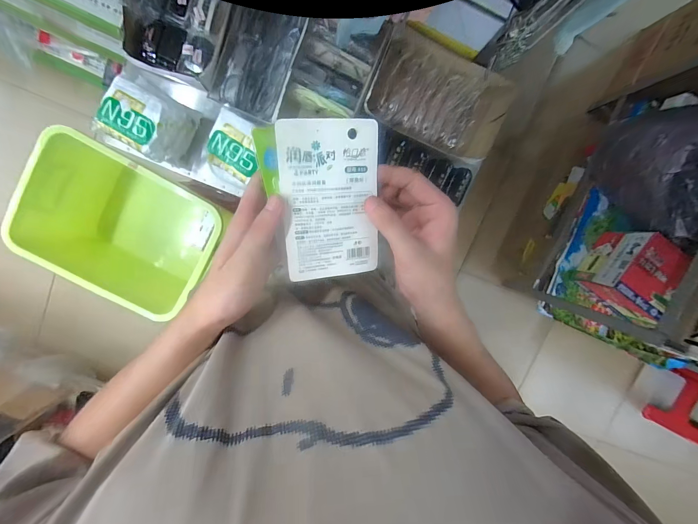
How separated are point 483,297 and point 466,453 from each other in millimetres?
1493

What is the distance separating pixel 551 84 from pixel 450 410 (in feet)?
5.577

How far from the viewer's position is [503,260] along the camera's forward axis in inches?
57.56

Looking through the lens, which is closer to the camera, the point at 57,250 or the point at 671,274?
the point at 57,250

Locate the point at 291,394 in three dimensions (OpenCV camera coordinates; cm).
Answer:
(-4.4, 10.1, 22.7)

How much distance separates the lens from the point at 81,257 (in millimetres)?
973

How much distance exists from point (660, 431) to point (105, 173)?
2.868 metres

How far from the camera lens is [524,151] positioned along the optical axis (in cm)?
132.9

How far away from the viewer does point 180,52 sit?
0.602 metres

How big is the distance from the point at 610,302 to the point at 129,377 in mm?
1647

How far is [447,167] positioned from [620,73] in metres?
1.257

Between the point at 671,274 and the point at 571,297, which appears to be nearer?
the point at 671,274

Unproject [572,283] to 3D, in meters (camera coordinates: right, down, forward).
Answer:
(0.972, 0.094, 1.299)

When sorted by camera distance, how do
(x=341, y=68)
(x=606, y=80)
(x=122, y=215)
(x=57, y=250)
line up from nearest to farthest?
(x=341, y=68) → (x=57, y=250) → (x=122, y=215) → (x=606, y=80)

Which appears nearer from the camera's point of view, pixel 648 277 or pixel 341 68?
pixel 341 68

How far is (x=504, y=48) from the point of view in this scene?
0.397 meters

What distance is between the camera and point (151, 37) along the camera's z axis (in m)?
0.587

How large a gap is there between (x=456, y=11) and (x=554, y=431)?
0.681 meters

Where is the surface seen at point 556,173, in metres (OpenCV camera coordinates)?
(0.921, -0.390, 1.323)

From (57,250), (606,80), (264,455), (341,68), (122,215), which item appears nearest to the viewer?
(264,455)

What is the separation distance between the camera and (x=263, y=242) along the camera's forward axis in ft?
0.804

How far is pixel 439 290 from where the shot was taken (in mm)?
273

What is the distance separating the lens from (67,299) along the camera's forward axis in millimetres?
1464
